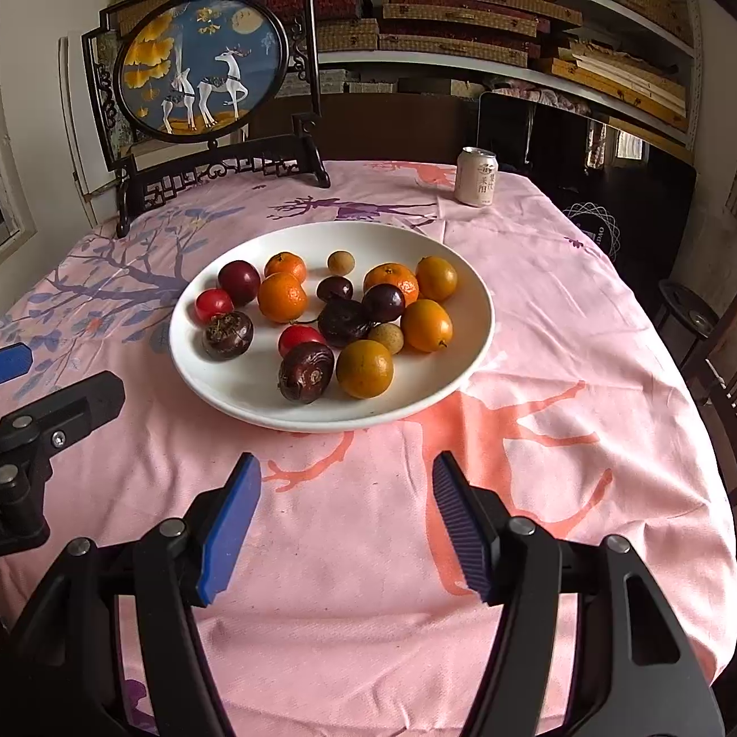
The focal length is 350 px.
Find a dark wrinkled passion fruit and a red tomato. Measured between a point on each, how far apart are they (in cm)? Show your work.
Dark wrinkled passion fruit: pixel (304, 375), depth ≈ 20.3 cm
Red tomato: pixel (295, 334), depth ≈ 23.5 cm
Gap across the image ≈ 2.9 cm
Depth gap = 23.5 - 20.3 = 3.2 cm
Total distance = √(gap across the image² + depth gap²) = √(2.9² + 3.2²) = 4.3 cm
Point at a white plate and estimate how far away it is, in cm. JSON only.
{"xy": [241, 387], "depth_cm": 23.5}
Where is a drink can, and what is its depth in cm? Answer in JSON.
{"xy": [478, 167], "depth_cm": 43.4}
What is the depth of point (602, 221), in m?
0.954
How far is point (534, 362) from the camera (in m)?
0.250
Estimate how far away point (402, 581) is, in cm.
15.4
